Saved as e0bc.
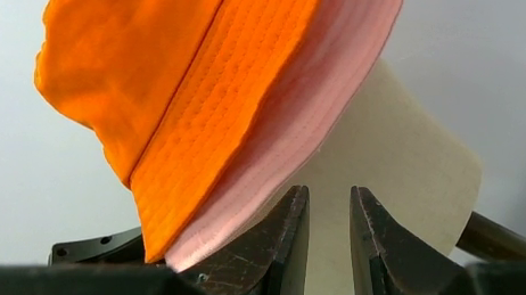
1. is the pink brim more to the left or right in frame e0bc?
right
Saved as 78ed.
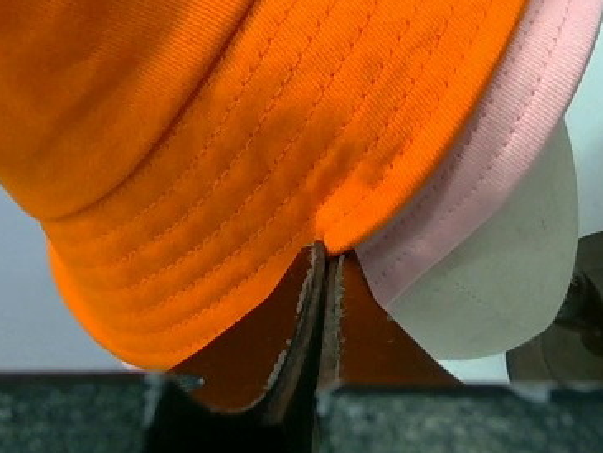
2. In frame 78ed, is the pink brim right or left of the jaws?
right
